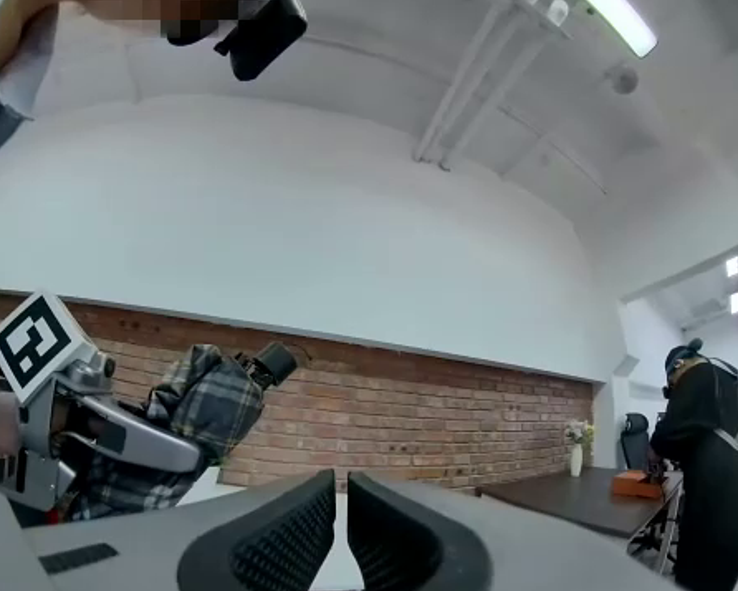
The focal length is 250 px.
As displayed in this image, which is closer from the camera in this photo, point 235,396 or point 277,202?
point 235,396

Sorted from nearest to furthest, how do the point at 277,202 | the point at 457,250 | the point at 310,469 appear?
the point at 310,469 < the point at 277,202 < the point at 457,250

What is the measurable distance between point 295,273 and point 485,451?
139.4 centimetres

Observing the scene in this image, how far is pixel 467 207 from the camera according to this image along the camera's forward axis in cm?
178.3

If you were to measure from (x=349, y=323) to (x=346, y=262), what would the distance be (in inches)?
12.64

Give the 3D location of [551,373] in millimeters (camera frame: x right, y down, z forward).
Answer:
(1225, 461, 1432)

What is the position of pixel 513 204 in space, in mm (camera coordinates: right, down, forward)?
(1271, -826, 2081)

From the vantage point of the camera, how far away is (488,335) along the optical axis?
4.372 ft

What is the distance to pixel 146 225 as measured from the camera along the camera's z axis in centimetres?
99.5

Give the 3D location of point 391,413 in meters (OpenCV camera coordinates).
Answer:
(0.118, 0.559, 1.111)

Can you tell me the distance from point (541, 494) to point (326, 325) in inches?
53.65

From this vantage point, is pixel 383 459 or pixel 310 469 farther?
pixel 383 459

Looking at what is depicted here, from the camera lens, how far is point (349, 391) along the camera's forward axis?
3.586ft

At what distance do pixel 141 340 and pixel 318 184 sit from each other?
4.134ft

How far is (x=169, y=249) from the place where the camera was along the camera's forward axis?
98.6 centimetres

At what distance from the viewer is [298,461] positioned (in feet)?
2.920

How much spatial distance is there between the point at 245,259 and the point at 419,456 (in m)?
1.270

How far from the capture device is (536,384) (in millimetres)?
1503

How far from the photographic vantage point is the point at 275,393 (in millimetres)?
986

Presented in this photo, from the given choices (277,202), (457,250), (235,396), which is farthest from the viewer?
(457,250)

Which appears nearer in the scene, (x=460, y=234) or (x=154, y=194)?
(x=154, y=194)

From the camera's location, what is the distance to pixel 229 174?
1271 mm

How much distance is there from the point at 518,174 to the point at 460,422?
2.348 metres
